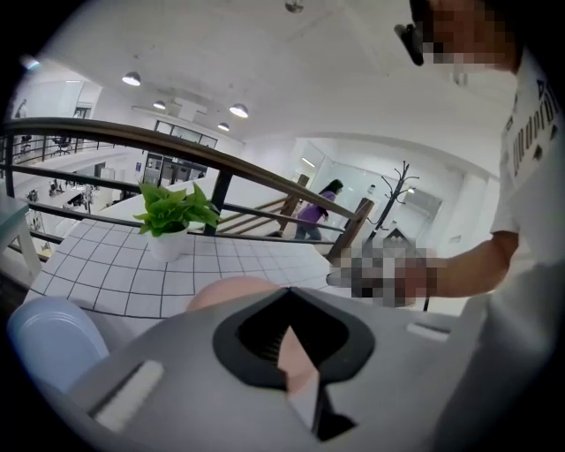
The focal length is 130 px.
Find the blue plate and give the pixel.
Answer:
[48, 340]

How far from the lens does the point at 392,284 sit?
20.6 cm

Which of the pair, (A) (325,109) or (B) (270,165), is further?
(B) (270,165)

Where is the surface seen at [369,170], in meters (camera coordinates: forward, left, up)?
(3.304, -2.442, 1.540)

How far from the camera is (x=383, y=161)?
2.709 meters

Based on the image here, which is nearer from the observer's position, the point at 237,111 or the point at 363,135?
the point at 363,135

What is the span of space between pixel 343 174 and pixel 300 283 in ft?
14.076

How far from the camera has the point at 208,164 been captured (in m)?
0.478

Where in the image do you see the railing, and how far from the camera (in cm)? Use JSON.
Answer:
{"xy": [218, 158], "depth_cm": 47.9}

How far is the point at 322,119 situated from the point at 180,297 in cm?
307.3

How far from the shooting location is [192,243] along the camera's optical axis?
0.364 m

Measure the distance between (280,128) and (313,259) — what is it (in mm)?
3795

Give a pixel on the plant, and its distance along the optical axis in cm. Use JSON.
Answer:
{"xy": [172, 216], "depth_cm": 23.8}

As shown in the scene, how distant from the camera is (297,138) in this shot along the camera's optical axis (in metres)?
3.056

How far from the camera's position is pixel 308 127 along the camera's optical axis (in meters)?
2.419

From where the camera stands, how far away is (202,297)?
21.1cm

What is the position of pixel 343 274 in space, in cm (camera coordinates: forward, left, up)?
(25.6, -12.4, -10.7)

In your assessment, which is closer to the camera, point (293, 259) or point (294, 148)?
point (293, 259)

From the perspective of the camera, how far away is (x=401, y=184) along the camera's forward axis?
1.029 metres

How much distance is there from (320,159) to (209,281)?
4620 millimetres
